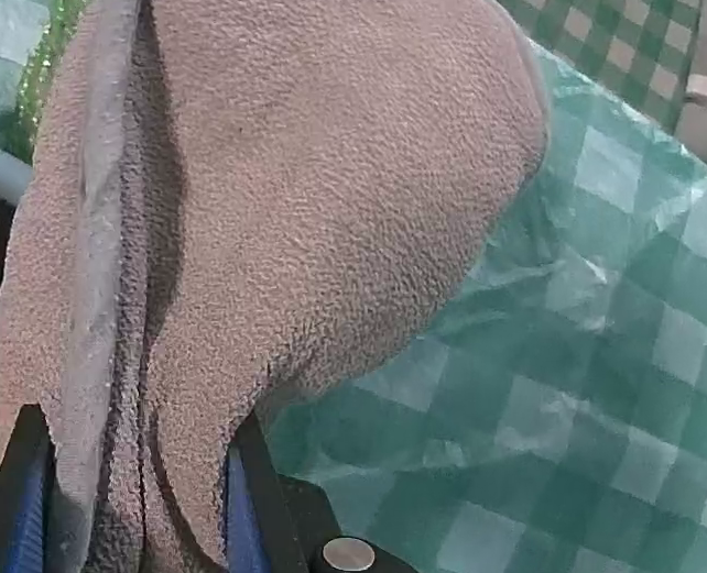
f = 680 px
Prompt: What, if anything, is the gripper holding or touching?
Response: The gripper is holding a soft, pinkish-beige cloth.

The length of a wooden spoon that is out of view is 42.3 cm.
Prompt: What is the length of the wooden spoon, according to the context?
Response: The wooden spoon is 42.3 cm long.

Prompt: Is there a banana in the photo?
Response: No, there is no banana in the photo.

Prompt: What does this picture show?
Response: A wrist or hand-held gripper camera view shows a pinkish-beige fuzzy cloth with a grey edge between two black and blue jaws, above a green and white checked surface.

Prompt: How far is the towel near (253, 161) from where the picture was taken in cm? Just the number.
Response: 12.9

